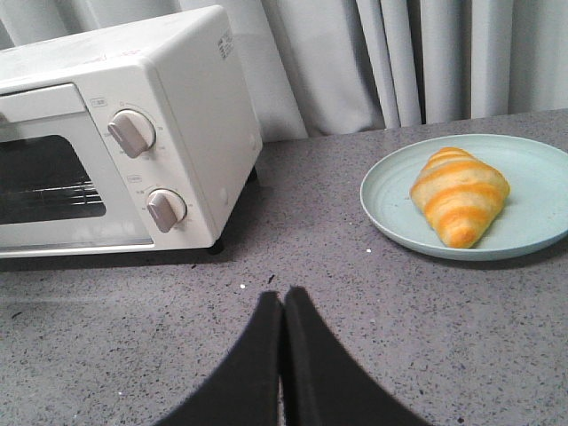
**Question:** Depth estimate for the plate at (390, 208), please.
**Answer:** about 17.6 inches

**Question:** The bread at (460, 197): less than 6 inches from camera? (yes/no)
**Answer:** no

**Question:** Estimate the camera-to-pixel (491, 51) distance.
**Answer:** about 21.4 inches

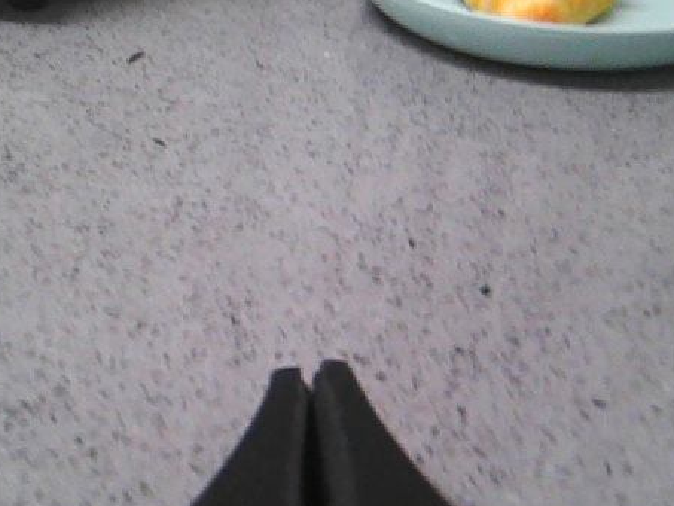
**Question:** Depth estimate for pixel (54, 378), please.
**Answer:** about 7.0 inches

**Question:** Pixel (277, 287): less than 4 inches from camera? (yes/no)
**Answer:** no

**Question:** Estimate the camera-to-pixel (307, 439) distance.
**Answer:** about 3.6 inches

